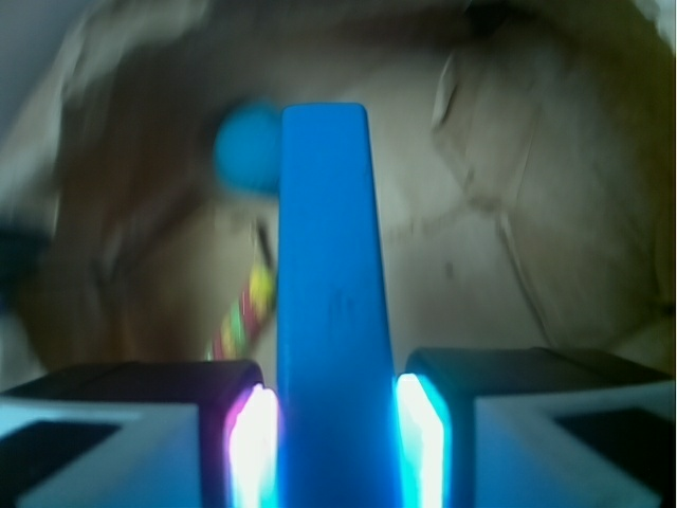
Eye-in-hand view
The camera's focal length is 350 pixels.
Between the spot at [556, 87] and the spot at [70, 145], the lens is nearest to the spot at [70, 145].
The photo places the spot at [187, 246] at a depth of 18.7 centimetres.
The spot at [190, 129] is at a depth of 16.4 centimetres.
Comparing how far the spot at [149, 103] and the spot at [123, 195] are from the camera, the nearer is the spot at [149, 103].
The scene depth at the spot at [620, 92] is 12.9 centimetres.
